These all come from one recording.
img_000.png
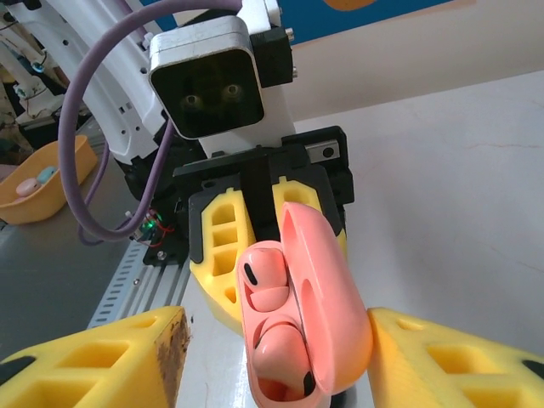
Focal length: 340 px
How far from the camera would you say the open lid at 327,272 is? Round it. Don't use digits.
nine centimetres

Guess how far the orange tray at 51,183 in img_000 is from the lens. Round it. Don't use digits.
sixty-six centimetres

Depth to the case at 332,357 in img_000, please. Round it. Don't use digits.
eight centimetres

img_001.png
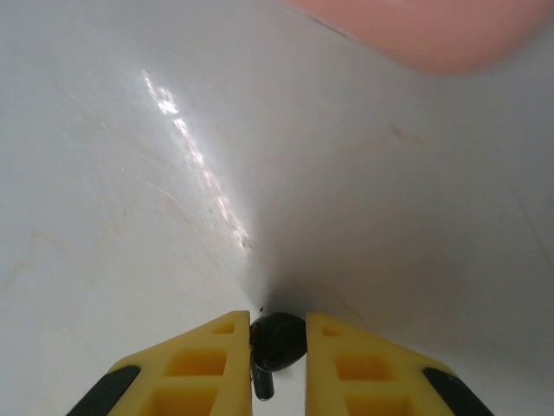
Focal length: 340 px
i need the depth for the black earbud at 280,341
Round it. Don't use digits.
nine centimetres

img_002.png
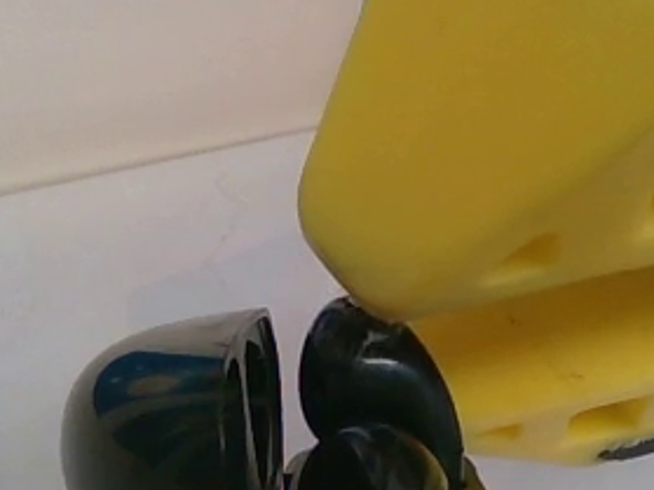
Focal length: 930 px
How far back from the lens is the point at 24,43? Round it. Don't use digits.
sixty-one centimetres

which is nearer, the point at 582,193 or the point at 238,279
the point at 582,193

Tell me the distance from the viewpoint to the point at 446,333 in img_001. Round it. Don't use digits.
nine centimetres

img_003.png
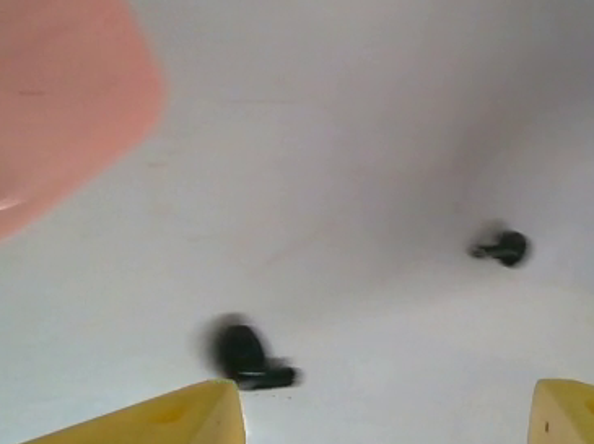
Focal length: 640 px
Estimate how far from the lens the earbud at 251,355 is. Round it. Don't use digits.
eighteen centimetres

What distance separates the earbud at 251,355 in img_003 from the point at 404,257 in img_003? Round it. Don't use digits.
seven centimetres

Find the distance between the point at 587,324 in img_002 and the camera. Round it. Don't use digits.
ten centimetres

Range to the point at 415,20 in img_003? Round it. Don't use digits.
twenty-two centimetres

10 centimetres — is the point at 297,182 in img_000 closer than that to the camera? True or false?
false

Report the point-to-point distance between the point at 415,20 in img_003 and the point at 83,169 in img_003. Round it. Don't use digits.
fourteen centimetres

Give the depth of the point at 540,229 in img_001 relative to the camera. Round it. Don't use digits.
seven centimetres

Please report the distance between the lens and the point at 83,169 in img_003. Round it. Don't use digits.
fourteen centimetres

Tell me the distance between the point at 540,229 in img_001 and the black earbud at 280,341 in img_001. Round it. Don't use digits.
seven centimetres

